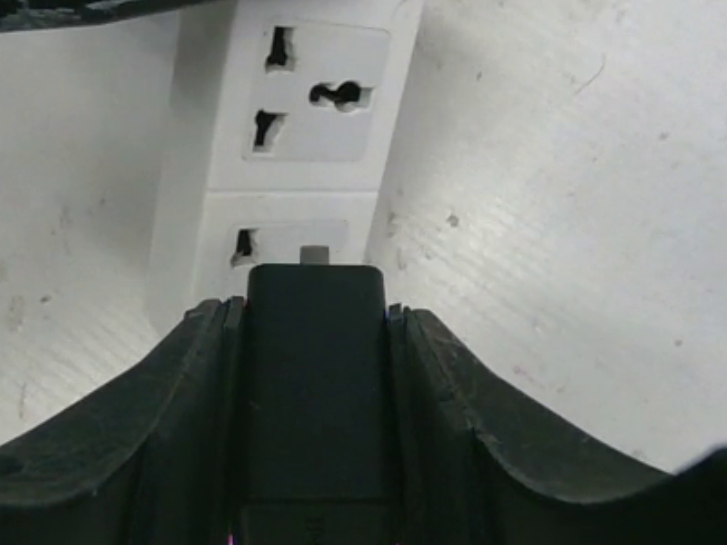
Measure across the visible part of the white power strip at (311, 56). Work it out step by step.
Real size ~ 5.5 cm
Opposite edges: (181, 26), (406, 79)
Size in the image = sqrt((406 - 181)**2 + (79 - 26)**2) = 231 px
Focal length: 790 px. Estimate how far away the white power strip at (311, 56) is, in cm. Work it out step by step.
Distance = focal length * real size / size in the image = 790 * 5.5 / 231 = 18.8 cm
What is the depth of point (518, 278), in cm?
26.1
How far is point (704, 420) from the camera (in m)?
0.25
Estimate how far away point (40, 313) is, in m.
0.27
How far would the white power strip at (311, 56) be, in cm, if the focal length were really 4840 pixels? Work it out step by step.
Distance = focal length * real size / size in the image = 4840 * 5.5 / 231 = 115.2 cm
